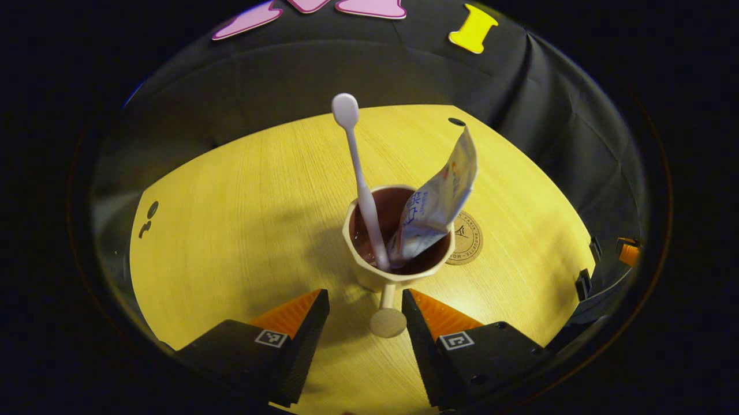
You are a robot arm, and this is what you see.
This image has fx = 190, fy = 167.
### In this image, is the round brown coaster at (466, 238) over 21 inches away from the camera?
No

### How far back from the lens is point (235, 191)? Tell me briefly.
The depth is 9.3 inches.

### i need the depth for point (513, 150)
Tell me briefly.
About 15.3 inches.

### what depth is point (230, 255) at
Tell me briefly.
It's about 7.2 inches away.

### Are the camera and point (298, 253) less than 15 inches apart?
Yes

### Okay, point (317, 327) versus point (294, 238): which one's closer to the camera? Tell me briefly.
Point (317, 327) sits closer.

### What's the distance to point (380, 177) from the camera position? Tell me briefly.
I'd say 10.7 inches.

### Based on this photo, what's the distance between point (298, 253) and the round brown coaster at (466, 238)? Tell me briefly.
Close to 8.3 inches.

